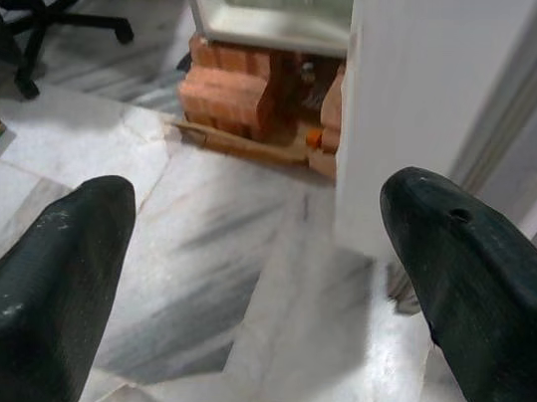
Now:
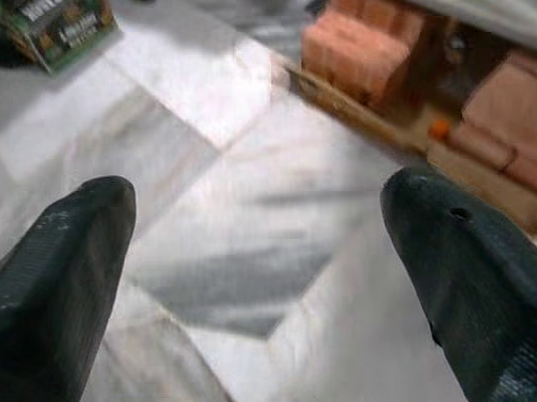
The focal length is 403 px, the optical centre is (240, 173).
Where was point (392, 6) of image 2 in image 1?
[241, 52]
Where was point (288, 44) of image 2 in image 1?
[170, 102]
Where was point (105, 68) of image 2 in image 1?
[4, 170]
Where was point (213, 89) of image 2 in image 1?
[114, 160]
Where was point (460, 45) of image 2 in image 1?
[310, 66]
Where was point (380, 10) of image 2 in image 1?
[233, 57]
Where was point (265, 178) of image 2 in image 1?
[182, 225]
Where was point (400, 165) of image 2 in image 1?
[291, 178]
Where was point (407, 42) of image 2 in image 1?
[263, 76]
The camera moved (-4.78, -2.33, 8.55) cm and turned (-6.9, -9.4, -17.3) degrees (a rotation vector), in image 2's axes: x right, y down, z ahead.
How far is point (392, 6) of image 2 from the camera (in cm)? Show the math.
Match in image 1: (241, 52)
Lens distortion: small
Without the rotation = (241, 52) rotated by (6.9, 9.4, 17.3) degrees = (355, 11)
Shift in x = 355 - 392 = -37 px
Pixels from centre = 355 - 240 = 115 px
Depth = (focal length * move right - pixels from centre * move ahead) / shift = (403 * (-4.78) - 115 * 8.55) / (-37) = (-1926.34 - 983.25) / (-37) = -2909.59 / (-37) = 78.6 cm
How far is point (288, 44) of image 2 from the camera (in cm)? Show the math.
Match in image 1: (170, 102)
Lens distortion: small
Without the rotation = (170, 102) rotated by (6.9, 9.4, 17.3) degrees = (267, 44)
Shift in x = 267 - 288 = -21 px
Pixels from centre = 267 - 240 = 27 px
Depth = (focal length * move right - pixels from centre * move ahead) / shift = (403 * (-4.78) - 27 * 8.55) / (-21) = (-1926.34 - 230.85) / (-21) = -2157.19 / (-21) = 102.7 cm
